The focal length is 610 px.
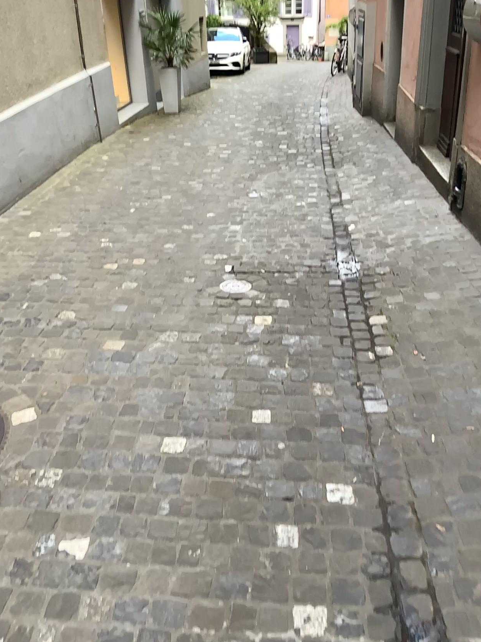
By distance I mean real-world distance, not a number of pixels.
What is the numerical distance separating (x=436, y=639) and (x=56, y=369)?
6.22 ft

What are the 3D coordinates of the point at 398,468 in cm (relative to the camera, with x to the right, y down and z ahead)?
(55, 52, 218)

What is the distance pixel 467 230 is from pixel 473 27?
1236mm

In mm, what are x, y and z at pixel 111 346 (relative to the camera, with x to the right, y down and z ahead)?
(-624, 123, 2984)

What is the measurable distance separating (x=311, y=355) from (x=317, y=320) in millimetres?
349

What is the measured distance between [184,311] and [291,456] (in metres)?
1.27

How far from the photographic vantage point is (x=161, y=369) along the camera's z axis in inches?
110

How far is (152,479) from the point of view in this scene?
84.9 inches

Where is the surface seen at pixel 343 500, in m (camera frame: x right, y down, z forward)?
(0.34, 0.59, 2.05)

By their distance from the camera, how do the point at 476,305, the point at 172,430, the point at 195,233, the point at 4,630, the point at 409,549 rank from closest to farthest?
the point at 4,630 < the point at 409,549 < the point at 172,430 < the point at 476,305 < the point at 195,233

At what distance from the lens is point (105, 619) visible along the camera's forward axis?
65.9 inches

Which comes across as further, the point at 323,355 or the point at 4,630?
the point at 323,355

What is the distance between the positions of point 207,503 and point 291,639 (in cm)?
54

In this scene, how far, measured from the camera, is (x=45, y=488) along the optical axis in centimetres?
213

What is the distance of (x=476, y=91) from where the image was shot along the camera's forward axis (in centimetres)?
379

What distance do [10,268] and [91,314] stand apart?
3.09ft

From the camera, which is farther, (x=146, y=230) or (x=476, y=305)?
(x=146, y=230)

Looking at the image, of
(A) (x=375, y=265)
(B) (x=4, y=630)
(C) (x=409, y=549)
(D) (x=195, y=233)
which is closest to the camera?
(B) (x=4, y=630)

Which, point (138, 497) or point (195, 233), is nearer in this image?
point (138, 497)

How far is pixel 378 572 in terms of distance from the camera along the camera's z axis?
1.81m

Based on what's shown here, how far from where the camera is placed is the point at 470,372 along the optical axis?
2.65 metres

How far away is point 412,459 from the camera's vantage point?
2.21 metres

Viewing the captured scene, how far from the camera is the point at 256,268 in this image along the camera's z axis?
376 cm
